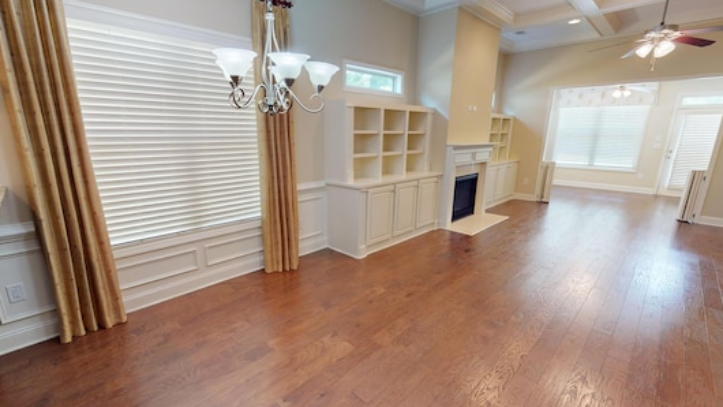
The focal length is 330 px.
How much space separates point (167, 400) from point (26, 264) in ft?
4.68

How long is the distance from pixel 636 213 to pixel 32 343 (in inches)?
326

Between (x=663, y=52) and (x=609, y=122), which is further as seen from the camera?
(x=609, y=122)

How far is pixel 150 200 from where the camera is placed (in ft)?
8.60

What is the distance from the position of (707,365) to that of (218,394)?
10.1 feet

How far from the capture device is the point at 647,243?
465 centimetres

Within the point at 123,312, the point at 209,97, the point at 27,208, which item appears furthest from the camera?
the point at 209,97

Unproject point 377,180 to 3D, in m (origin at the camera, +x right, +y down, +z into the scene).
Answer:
(0.16, -0.27, 4.10)

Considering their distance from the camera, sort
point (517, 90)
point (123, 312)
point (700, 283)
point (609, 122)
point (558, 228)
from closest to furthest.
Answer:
point (123, 312)
point (700, 283)
point (558, 228)
point (517, 90)
point (609, 122)

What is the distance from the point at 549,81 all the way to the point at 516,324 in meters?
5.73

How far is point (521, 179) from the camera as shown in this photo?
740 centimetres

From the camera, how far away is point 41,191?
1.97 metres

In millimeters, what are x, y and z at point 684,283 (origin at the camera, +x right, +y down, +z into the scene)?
(3109, 783, 3488)

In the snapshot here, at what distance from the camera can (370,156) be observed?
4.15m

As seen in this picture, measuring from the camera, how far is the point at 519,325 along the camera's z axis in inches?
105

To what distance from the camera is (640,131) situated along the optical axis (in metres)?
8.20

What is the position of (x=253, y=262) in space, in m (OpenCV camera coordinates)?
(-1.17, 0.63, 3.40)

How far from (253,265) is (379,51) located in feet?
10.1

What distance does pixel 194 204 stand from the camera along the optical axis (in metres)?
2.92

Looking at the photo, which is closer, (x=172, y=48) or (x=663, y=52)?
(x=172, y=48)

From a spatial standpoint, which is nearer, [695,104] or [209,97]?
[209,97]

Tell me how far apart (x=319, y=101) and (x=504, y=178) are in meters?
4.74

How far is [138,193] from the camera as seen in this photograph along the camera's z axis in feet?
8.35
